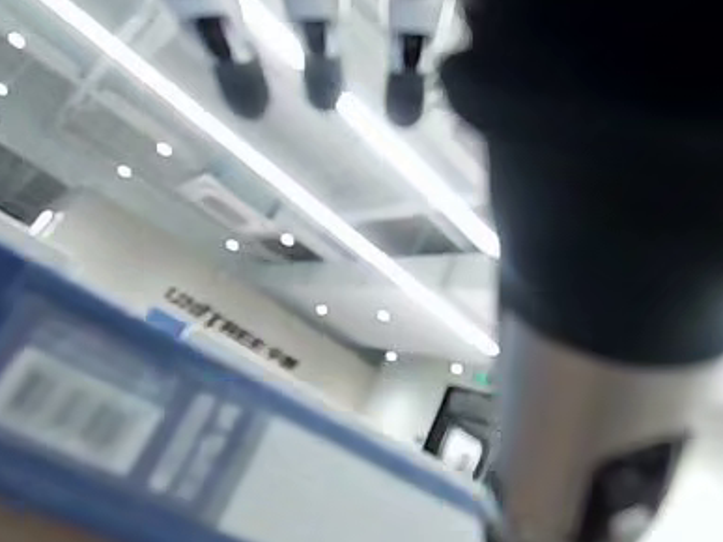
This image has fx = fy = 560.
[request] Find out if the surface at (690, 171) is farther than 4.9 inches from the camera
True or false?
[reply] False
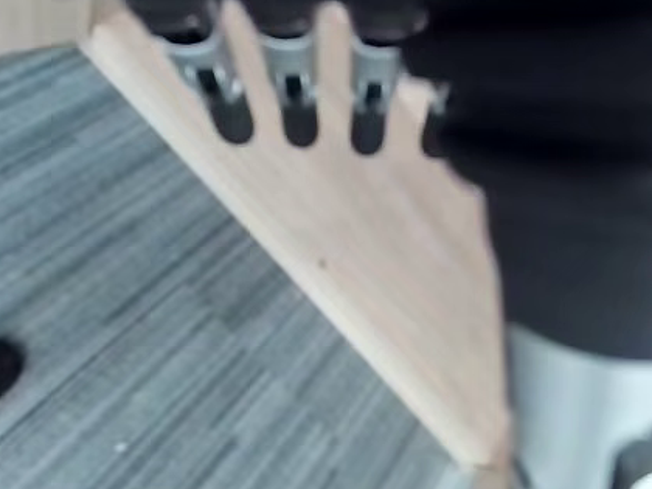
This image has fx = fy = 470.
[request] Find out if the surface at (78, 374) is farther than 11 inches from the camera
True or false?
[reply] True
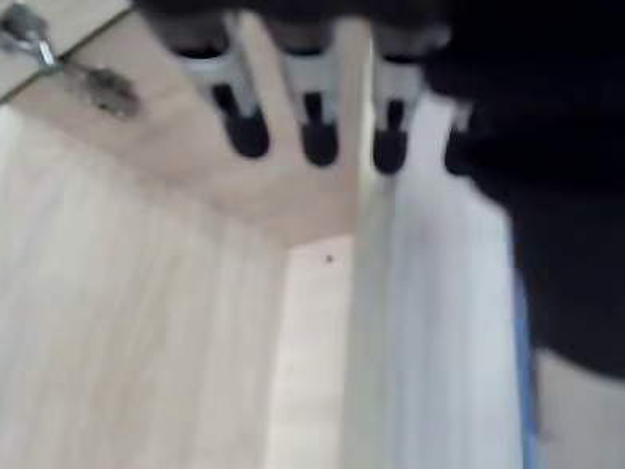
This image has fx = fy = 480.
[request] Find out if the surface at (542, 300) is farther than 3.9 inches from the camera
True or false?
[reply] False
